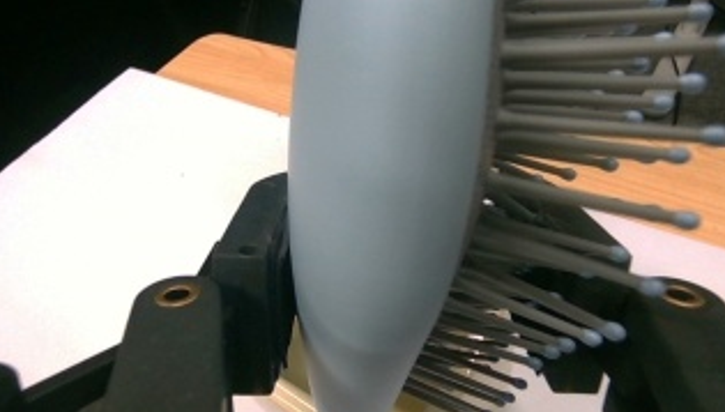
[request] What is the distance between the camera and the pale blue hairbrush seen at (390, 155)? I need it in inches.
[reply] 2
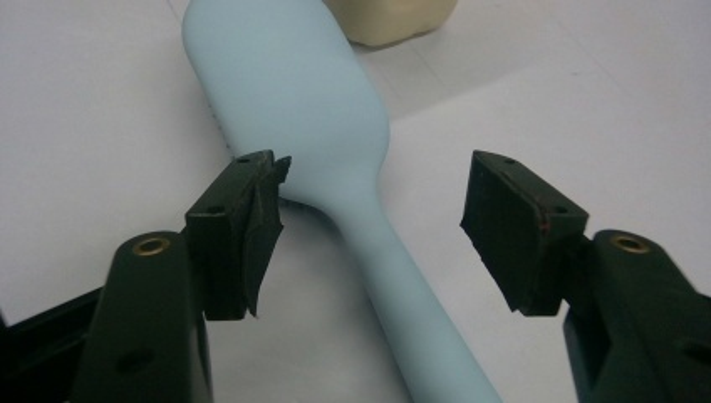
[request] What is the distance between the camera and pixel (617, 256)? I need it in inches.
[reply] 3
